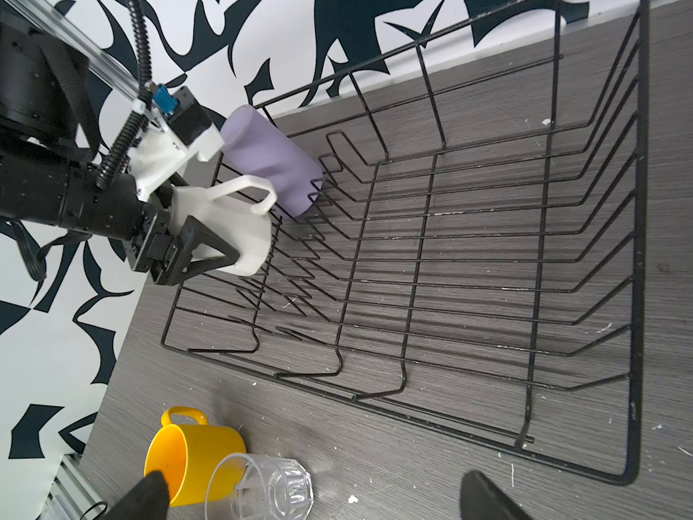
In the tool frame, the lilac tumbler is offset from the fingertips by 0.073 m left, 0.057 m up and 0.350 m forward.
Ignoring sideways offset, the yellow mug is ahead of the fingertips along the tool axis by 0.187 m.
The left/right gap between the gripper fingers and the yellow mug measures 0.140 m left.
